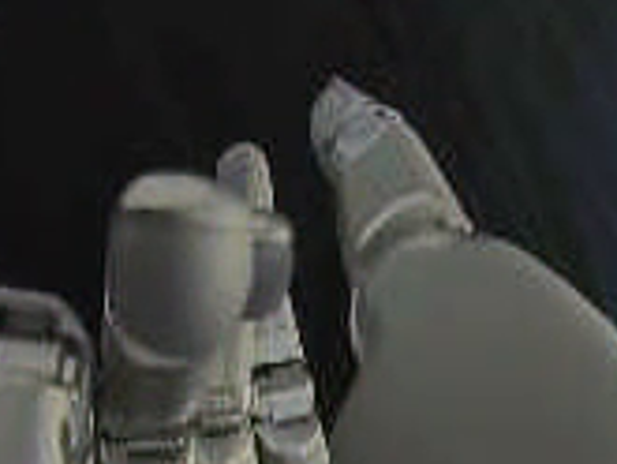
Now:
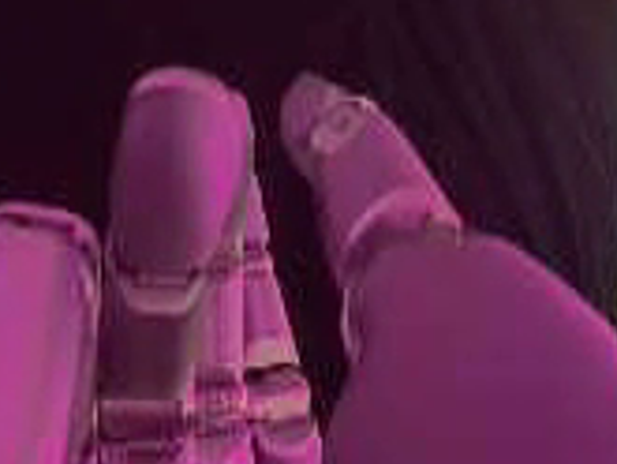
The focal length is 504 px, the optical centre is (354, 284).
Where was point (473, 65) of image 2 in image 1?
[505, 165]
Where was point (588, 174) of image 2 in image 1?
out of view
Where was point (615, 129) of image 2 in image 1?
out of view
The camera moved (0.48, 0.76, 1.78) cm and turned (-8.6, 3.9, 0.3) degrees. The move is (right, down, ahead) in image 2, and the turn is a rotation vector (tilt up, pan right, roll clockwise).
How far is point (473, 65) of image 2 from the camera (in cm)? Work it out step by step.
In image 1: (505, 165)
Lens distortion: too large to triangulate
Estimated depth ≈ 108.2 cm
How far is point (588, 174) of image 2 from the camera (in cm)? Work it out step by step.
In image 1: out of view, so can't triangulate
Estimated depth ≈ 158.1 cm
